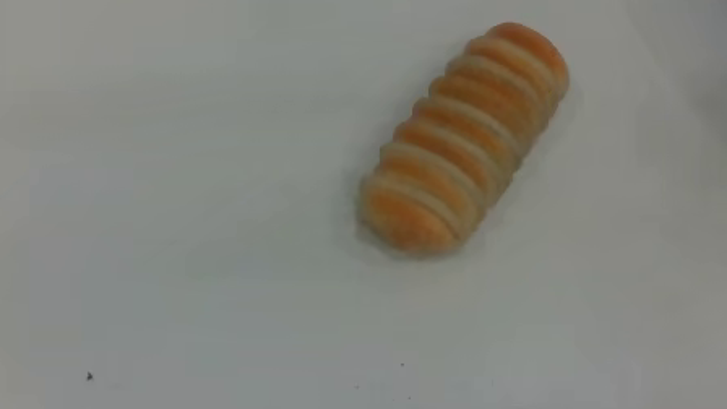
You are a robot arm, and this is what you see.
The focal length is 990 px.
[INFO] the bread at 450,158 length estimate: 143 millimetres
[INFO] gripper opening for the bread at 450,158: 63 millimetres
